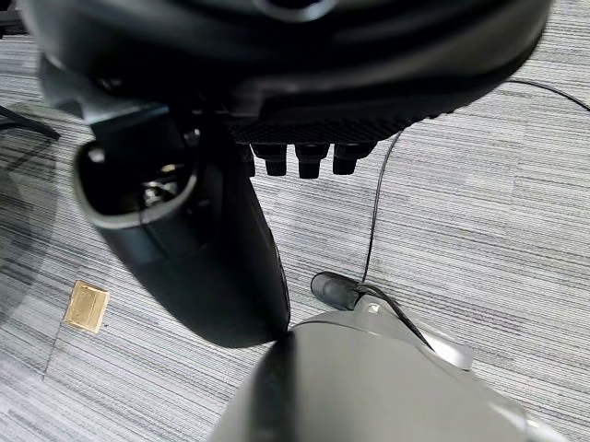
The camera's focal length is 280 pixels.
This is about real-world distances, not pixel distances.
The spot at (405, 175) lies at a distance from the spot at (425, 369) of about 542 mm.
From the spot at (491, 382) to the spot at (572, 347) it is 159 mm.
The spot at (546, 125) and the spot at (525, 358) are 472 mm apart.
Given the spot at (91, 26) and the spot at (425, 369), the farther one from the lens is the spot at (425, 369).
